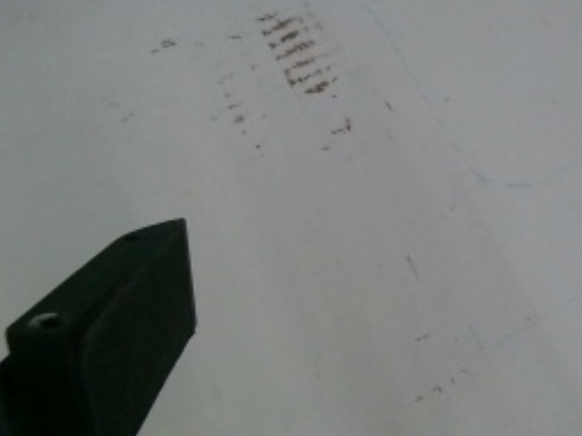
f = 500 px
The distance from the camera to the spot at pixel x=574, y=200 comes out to 28.7 cm.
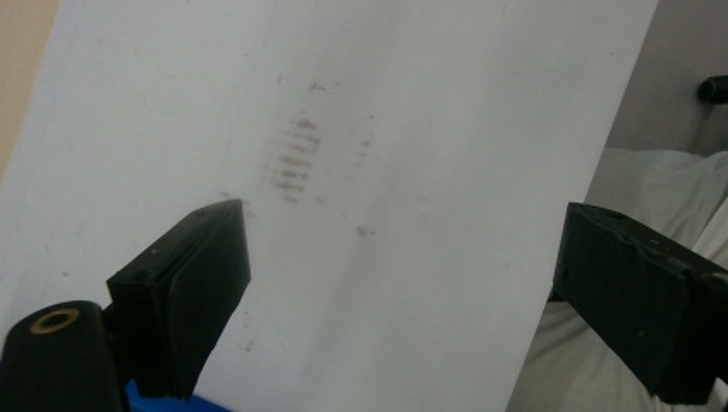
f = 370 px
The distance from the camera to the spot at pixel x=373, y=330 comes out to 31.7 cm.
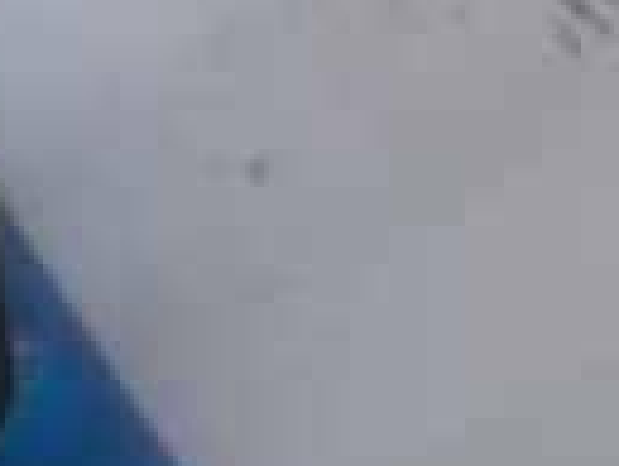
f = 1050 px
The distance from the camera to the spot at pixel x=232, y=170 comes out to 36.2 cm.
